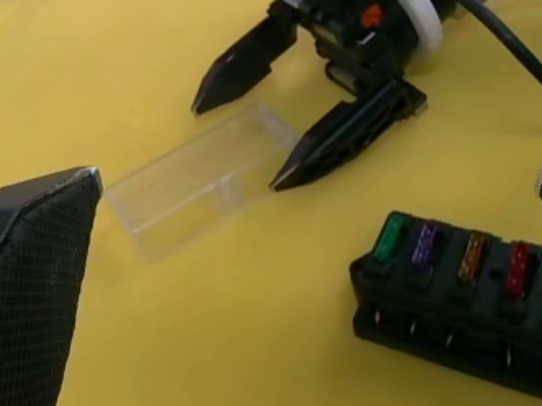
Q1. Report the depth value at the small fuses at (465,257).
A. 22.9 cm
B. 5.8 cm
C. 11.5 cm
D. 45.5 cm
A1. A

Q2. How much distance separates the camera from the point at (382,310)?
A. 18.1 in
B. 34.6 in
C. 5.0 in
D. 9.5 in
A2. D

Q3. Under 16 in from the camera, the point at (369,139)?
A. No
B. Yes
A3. B

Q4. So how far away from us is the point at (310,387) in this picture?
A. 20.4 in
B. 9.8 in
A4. B

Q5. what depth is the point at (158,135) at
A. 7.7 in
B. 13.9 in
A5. B

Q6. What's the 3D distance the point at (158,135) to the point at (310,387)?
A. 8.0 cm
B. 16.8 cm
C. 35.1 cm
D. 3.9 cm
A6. B

